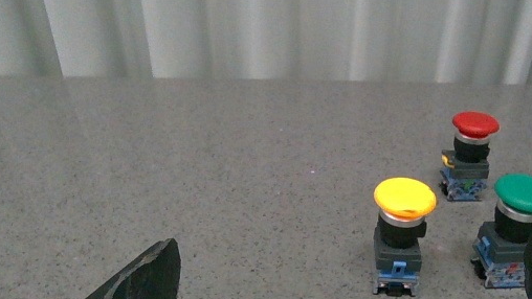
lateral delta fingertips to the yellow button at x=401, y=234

Right 2.1in.

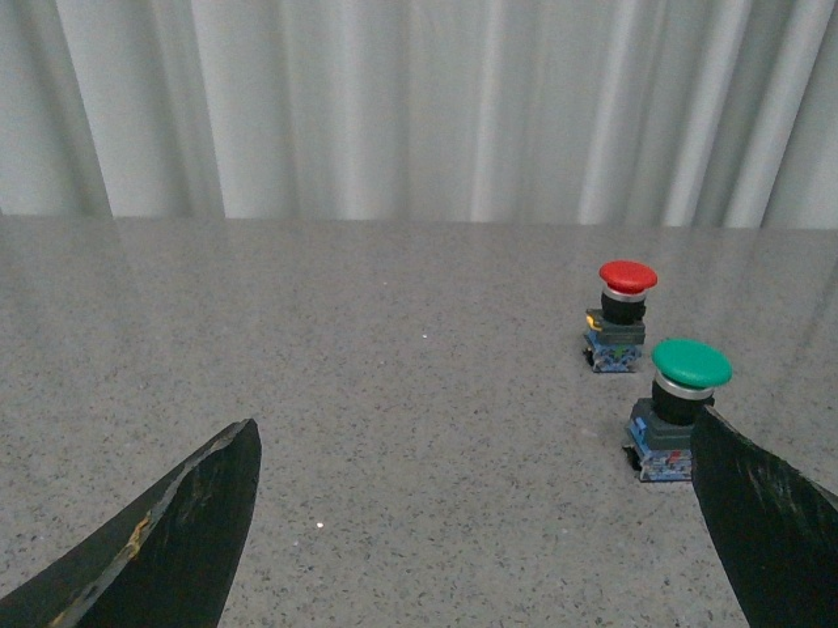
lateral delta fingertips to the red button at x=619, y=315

Right 5.3in.

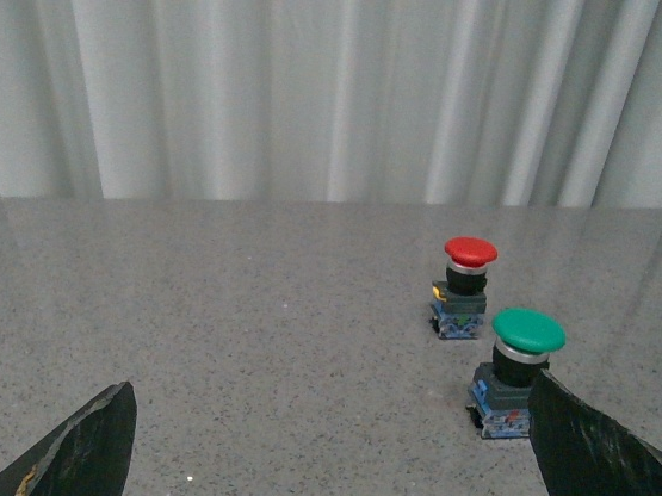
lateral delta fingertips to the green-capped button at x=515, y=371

Right 5.1in.

